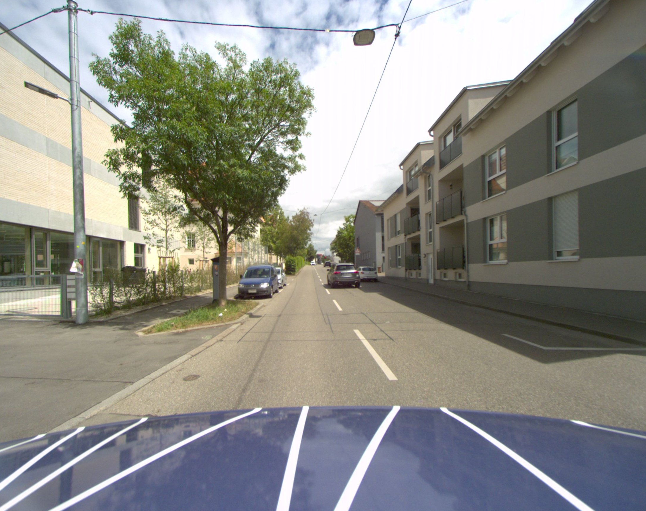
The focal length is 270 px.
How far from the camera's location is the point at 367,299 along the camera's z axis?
13579 mm

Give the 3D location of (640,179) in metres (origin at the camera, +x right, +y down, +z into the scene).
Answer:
(7.62, -1.79, 7.14)

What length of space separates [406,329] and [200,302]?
9.23m

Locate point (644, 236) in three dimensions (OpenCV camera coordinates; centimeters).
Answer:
(765, -42, 700)

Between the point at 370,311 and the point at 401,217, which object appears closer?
the point at 370,311

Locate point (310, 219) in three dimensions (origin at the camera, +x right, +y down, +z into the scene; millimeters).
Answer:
(-2205, -5687, 44015)

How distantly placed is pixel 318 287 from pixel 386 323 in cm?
1260

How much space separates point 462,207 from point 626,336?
1219 centimetres

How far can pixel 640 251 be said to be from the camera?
7071 millimetres

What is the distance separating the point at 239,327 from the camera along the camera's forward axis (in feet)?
23.9

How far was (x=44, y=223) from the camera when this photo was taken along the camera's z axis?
1227 cm

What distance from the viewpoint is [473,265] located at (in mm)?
13782

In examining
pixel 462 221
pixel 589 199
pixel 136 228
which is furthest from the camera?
pixel 136 228

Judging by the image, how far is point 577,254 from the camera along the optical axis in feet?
29.0

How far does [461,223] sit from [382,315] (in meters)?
9.25

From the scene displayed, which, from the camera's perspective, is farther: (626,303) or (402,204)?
(402,204)

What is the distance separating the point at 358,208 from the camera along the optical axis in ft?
183

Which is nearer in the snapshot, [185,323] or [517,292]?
[185,323]

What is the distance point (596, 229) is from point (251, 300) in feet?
43.0

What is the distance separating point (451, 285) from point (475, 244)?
3195 millimetres

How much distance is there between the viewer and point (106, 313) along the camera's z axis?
761 cm

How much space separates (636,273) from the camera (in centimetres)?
712

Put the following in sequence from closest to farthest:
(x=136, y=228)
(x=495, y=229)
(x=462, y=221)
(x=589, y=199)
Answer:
(x=589, y=199), (x=495, y=229), (x=462, y=221), (x=136, y=228)
